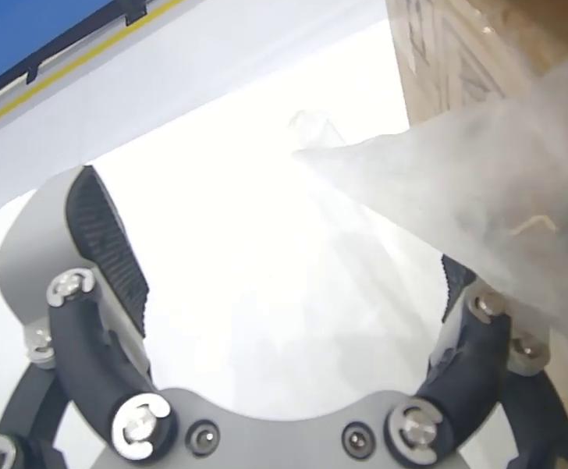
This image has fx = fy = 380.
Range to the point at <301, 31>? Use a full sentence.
From where the picture was taken, the point at <301, 31> is about 131 centimeters away.

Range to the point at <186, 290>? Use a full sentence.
From where the picture was taken, the point at <186, 290> is about 27 centimeters away.

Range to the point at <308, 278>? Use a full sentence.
From where the picture was taken, the point at <308, 278> is about 24 centimeters away.

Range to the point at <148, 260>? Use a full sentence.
From where the picture was taken, the point at <148, 260> is about 30 centimeters away.

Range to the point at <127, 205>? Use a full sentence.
From where the picture was taken, the point at <127, 205> is about 33 centimeters away.

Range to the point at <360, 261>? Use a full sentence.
From where the picture was taken, the point at <360, 261> is about 23 centimeters away.

